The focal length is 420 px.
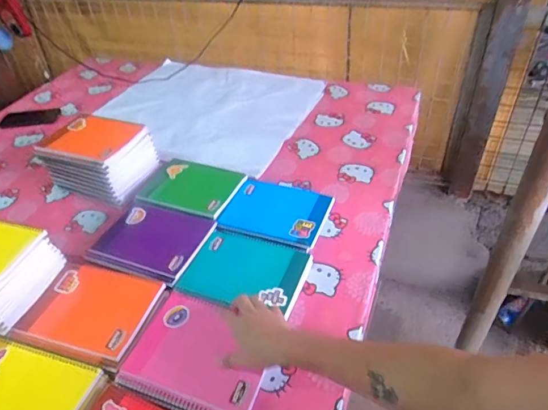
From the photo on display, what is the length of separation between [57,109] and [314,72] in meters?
0.85

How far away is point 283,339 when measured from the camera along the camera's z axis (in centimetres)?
52.5

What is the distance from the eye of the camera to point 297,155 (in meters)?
1.05

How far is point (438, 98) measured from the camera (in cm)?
132.6

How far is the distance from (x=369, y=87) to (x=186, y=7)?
26.06 inches

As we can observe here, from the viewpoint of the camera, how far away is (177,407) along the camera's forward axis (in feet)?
1.85

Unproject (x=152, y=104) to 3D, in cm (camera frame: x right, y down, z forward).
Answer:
(-36.4, -30.3, 127.2)

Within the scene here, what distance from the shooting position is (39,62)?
6.085 feet

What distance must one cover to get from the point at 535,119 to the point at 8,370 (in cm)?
155.5

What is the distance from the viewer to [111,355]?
0.62 metres

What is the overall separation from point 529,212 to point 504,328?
3.406 feet

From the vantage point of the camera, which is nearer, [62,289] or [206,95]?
[62,289]

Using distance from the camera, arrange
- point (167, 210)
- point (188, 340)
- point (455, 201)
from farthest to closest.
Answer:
point (455, 201), point (167, 210), point (188, 340)

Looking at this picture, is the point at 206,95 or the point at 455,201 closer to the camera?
the point at 206,95

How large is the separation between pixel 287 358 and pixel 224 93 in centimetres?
98.6

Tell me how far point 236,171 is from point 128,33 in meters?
1.00

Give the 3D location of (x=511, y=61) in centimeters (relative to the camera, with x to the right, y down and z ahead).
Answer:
(70.1, -42.3, 124.2)

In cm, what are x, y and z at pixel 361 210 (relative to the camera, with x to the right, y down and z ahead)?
(18.4, 1.1, 87.9)

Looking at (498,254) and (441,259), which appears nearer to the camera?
(498,254)

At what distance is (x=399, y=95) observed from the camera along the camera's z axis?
47.38 inches

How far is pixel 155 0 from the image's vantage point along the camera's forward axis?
142.8 centimetres

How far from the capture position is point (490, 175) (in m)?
1.49

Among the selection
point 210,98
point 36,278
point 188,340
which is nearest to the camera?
point 188,340
